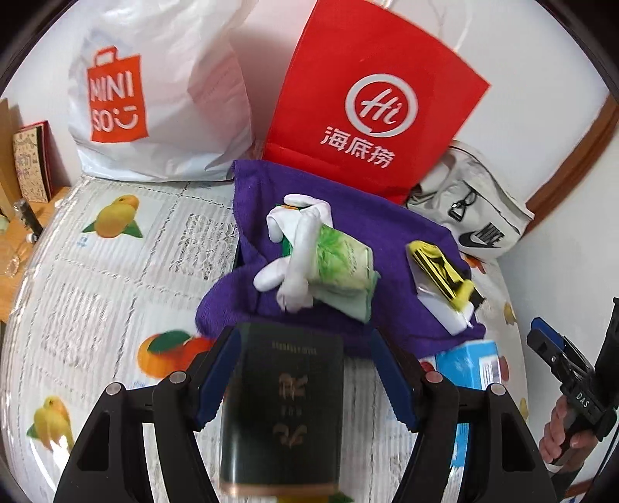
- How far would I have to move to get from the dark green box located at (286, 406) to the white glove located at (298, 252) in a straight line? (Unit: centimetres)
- Approximately 11.6 centimetres
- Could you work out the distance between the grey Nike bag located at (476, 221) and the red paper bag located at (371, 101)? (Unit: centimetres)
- Approximately 28.1 centimetres
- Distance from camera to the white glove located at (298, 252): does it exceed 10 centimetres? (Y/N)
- Y
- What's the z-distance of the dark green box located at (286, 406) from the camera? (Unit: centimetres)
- Approximately 12.7 centimetres
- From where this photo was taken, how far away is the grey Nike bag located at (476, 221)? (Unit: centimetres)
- Approximately 33.8 centimetres
